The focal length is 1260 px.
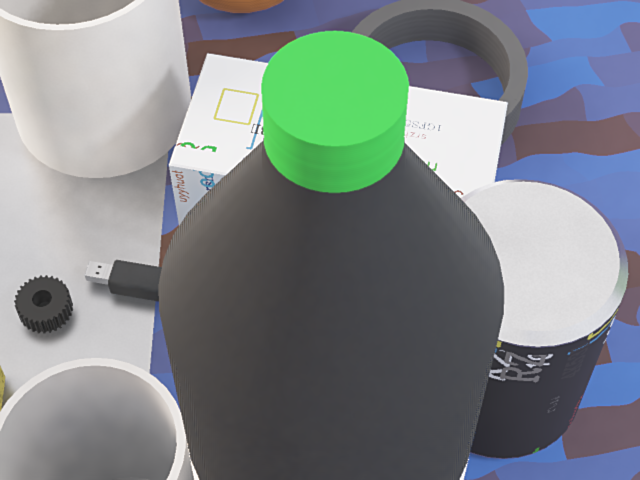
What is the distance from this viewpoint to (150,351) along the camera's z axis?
57.3 centimetres

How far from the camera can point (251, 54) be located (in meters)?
0.669

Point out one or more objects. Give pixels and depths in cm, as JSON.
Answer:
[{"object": "gear", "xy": [47, 313], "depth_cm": 57.1}, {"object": "bottle", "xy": [331, 289], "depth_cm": 27.6}]

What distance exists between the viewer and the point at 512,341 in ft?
1.494

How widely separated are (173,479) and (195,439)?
89 mm

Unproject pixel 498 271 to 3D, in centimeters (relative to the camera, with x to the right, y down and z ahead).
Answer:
(4.5, 0.8, 32.1)

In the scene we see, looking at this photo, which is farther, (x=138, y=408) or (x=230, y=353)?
(x=138, y=408)

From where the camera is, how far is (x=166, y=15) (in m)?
0.569

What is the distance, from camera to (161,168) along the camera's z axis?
62.9cm

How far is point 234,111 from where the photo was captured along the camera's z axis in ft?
1.814

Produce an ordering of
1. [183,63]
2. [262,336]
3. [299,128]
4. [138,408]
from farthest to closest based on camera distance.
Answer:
[183,63] → [138,408] → [262,336] → [299,128]

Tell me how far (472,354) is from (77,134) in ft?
1.108

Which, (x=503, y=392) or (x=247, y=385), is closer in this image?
(x=247, y=385)

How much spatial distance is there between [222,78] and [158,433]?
16.7cm

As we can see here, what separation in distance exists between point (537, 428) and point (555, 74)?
22.1 cm

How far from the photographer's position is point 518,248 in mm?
473

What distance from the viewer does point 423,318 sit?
288mm

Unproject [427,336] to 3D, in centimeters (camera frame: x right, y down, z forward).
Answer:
(2.5, 2.2, 29.1)
